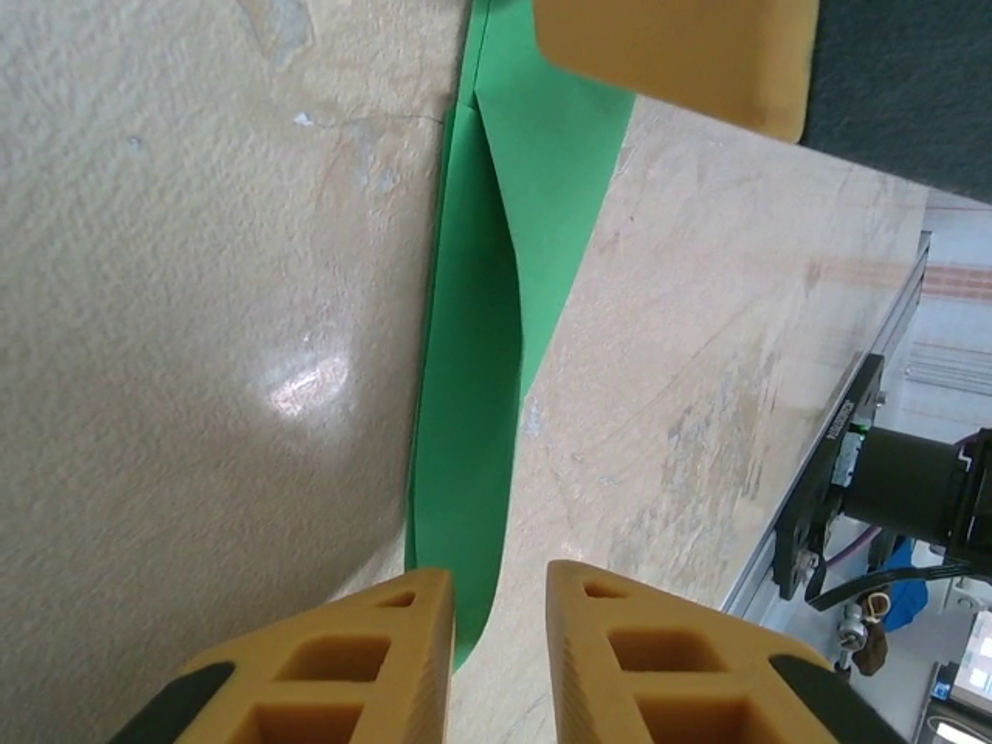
> side-to-side offset of the green paper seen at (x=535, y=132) from fingertips
Answer in a sentence.
The side-to-side move that centers the gripper on the green paper is 0.7 cm right.
> What distance along the pointing axis separates the jaws from the green paper? Answer in a sentence.
In the gripper's forward direction, the gap from the tips to the green paper measures 4.7 cm.
